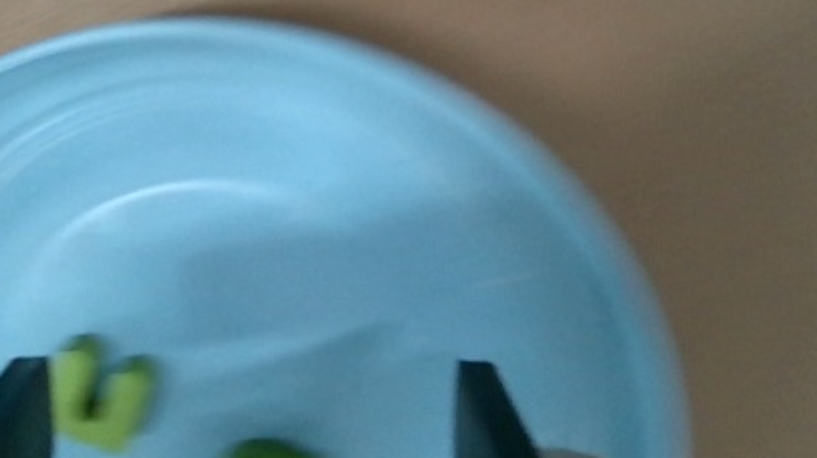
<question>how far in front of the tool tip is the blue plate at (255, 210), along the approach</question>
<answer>About 2.1 cm</answer>
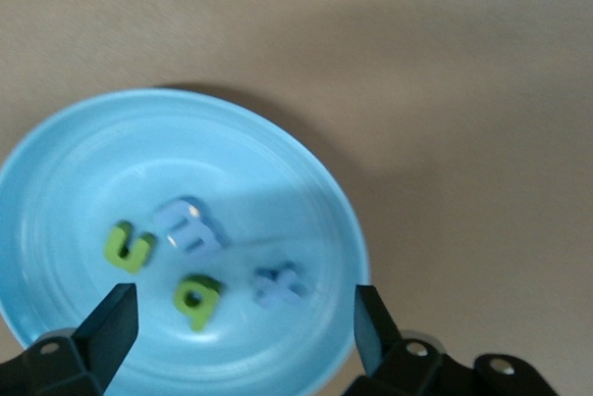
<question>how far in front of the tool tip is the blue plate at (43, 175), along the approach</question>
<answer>About 4.5 cm</answer>
